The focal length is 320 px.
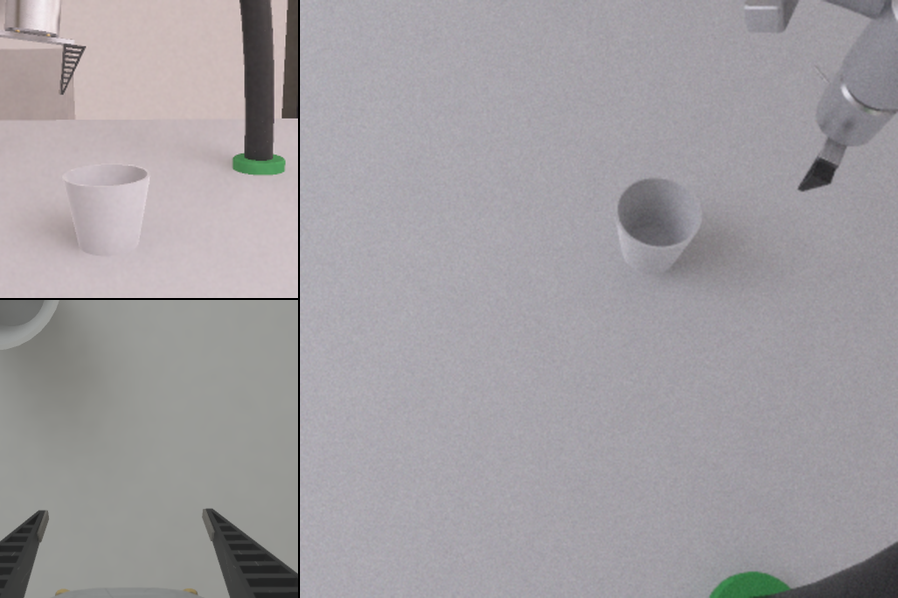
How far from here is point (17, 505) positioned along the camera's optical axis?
11.94 inches

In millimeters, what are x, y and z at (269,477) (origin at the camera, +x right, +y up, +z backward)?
(126, -30, -352)

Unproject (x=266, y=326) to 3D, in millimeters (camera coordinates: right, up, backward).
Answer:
(101, 106, -303)

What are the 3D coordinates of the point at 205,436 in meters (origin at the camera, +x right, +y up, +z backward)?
(0.054, 0.011, -0.323)

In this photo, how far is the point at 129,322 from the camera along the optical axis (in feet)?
0.909

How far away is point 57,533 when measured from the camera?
32.1 centimetres

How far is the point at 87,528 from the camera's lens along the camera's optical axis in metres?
0.327

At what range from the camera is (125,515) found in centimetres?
33.1

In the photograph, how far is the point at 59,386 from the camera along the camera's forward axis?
279 mm

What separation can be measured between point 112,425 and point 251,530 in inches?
7.84

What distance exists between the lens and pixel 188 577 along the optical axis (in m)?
0.373

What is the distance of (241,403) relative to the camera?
1.050 feet

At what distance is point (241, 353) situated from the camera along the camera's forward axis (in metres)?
0.305
